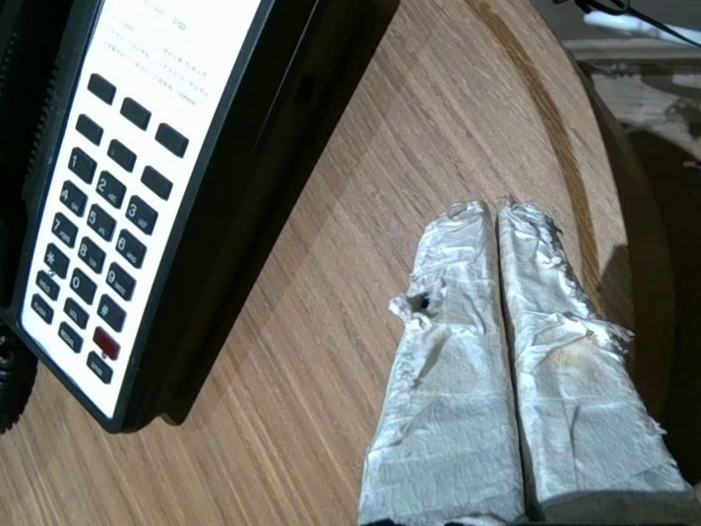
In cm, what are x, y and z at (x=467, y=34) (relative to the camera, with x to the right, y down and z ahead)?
(4.4, -8.5, 23.2)

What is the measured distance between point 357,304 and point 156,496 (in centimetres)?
14.6

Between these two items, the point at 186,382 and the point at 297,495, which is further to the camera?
the point at 186,382

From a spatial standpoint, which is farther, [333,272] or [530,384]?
[333,272]

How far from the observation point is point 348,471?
10.06 inches

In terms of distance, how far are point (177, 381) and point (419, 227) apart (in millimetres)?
127

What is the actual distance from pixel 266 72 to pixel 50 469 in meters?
0.25

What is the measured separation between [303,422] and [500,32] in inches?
6.76

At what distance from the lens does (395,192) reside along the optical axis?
0.25 metres

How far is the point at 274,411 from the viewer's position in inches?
10.87

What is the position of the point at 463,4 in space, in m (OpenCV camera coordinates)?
(0.042, -0.097, 0.233)

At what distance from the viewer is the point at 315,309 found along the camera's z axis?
0.871 feet

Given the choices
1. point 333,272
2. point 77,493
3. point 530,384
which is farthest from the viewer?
point 77,493

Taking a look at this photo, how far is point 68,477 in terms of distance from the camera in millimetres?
349

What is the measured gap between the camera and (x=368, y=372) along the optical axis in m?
0.25

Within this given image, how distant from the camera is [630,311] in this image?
0.19m

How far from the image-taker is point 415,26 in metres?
0.24

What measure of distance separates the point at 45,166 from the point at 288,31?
130mm

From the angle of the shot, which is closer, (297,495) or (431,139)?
(431,139)

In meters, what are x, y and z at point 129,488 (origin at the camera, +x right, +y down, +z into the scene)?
(-0.106, 0.109, 0.324)

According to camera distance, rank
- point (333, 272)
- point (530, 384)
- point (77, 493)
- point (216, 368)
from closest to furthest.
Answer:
1. point (530, 384)
2. point (333, 272)
3. point (216, 368)
4. point (77, 493)

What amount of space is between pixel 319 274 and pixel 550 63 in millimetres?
122

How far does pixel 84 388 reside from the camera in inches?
11.49
